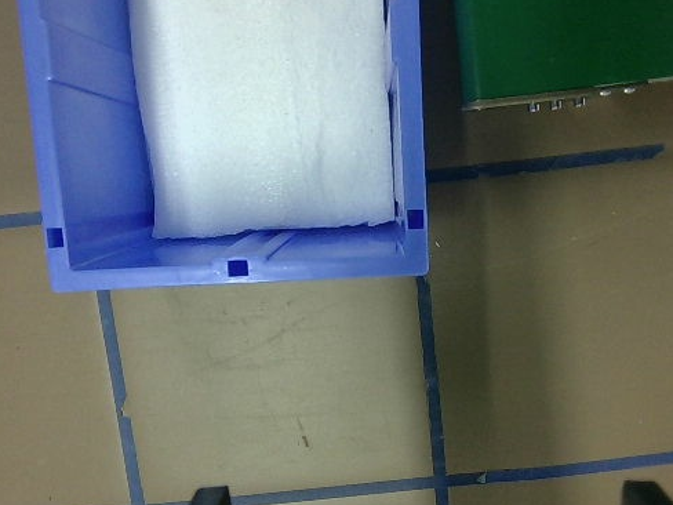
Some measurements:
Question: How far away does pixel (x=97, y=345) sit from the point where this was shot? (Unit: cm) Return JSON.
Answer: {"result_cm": 49.5}

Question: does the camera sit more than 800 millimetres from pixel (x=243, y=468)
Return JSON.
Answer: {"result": false}

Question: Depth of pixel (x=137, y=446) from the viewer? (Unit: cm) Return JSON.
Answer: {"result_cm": 50.4}

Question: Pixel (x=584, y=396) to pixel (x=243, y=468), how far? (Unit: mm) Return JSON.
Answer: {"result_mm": 271}

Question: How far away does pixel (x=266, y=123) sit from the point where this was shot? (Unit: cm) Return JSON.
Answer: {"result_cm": 43.3}

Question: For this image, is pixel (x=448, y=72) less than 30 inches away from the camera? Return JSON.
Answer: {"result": true}

